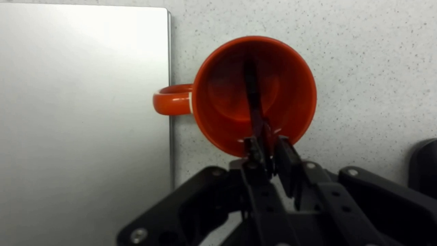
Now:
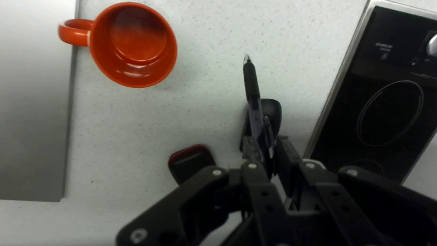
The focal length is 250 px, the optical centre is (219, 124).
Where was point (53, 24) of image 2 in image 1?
[147, 98]
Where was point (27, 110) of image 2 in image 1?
[129, 202]
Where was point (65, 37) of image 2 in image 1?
[161, 107]
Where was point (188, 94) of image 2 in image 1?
[316, 150]
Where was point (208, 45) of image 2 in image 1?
[334, 80]
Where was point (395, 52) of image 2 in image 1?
out of view
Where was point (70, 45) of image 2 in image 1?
[167, 117]
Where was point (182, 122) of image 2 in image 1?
hidden
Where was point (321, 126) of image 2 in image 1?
out of view
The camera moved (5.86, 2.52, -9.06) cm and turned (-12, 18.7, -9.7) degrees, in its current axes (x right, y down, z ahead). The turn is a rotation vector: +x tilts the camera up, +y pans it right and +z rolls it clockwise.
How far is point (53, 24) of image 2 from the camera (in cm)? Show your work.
Same point in image 1: (147, 98)
Lens distortion: small
With the camera's turn undone = (147, 98) rotated by (12, -18.7, 9.7) degrees = (50, 10)
Parallax in y = 10 - 24 = -14 px
Pixels from centre = 10 - 124 = -114 px
Depth = (focal length · move down - pixels from centre · move ahead) / parallax = (250 · 2.52 - (-114) · (-9.06)) / (-14) = (630 - 1032.84) / (-14) = -402.84 / (-14) = 28.8 cm
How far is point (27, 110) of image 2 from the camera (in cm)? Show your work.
Same point in image 1: (129, 202)
Lens distortion: small
With the camera's turn undone = (129, 202) rotated by (12, -18.7, 9.7) degrees = (16, 131)
Parallax in y = 131 - 110 = 21 px
Pixels from centre = 131 - 124 = 7 px
Depth = (focal length · move down - pixels from centre · move ahead) / parallax = (250 · 2.52 - 7 · (-9.06)) / 21 = (630 - (-63.42)) / 21 = 693.42 / 21 = 33.0 cm
